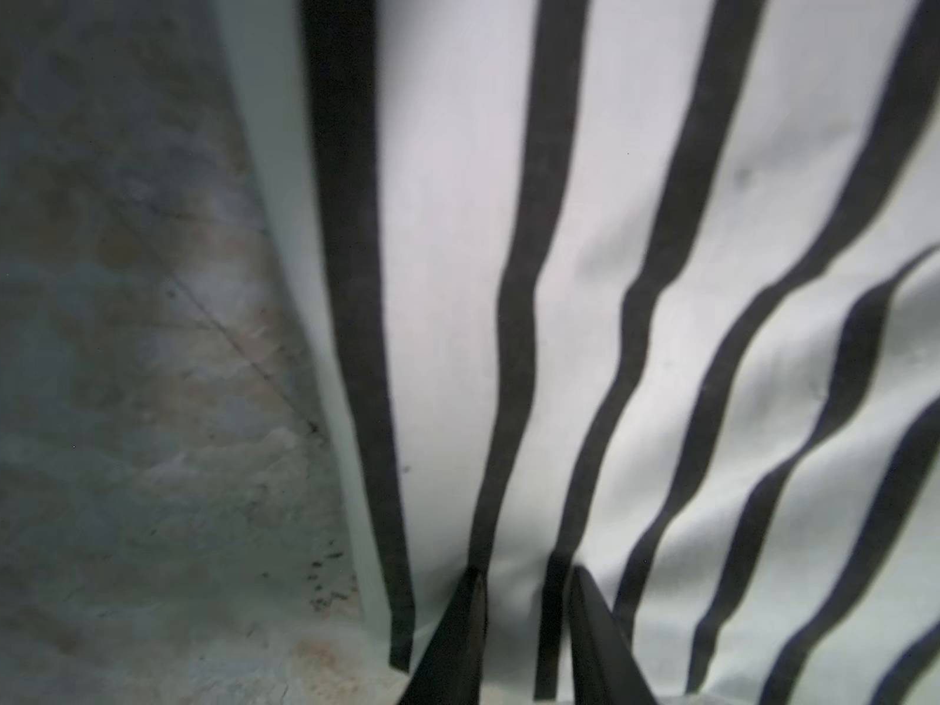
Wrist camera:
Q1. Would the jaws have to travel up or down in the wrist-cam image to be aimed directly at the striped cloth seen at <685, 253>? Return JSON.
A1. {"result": "up"}

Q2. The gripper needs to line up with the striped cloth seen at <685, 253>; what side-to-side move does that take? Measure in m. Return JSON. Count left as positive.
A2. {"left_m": -0.026}

